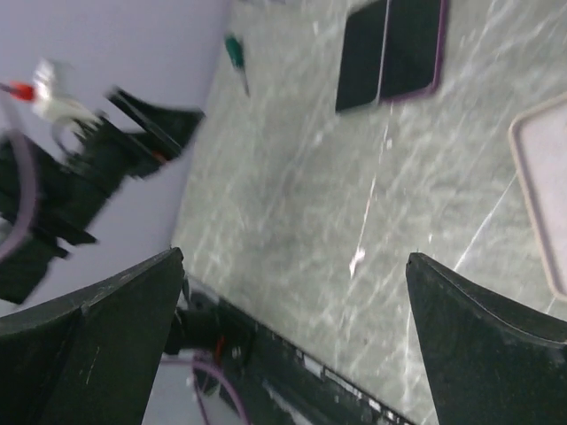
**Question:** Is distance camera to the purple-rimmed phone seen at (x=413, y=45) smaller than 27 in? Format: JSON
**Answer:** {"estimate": true}

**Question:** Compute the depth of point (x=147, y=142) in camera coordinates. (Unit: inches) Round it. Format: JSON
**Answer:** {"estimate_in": 18}

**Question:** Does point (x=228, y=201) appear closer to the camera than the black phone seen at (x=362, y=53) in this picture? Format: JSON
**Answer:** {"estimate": false}

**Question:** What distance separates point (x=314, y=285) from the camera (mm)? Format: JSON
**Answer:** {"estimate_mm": 464}

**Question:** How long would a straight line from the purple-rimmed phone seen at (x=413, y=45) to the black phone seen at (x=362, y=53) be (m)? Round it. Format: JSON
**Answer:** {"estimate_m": 0.08}

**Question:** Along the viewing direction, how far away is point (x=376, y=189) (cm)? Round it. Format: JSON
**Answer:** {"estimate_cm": 42}

